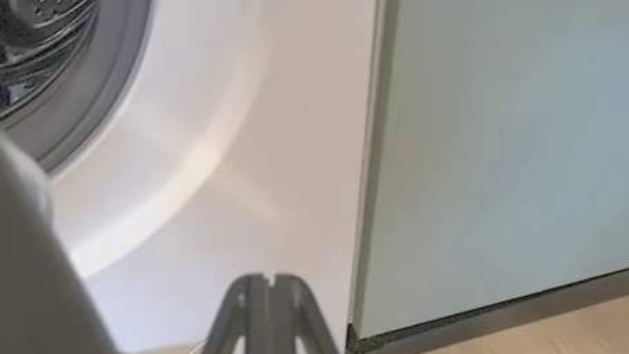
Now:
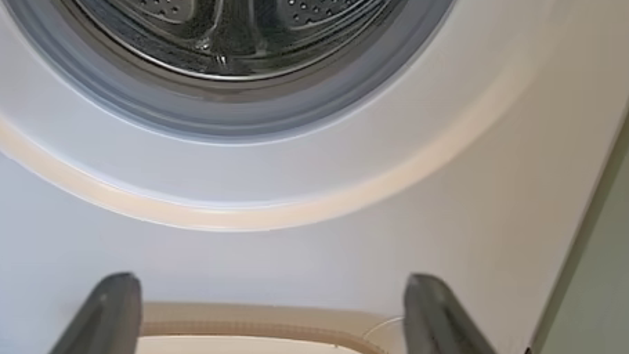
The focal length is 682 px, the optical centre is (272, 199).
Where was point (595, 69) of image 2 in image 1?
[325, 58]
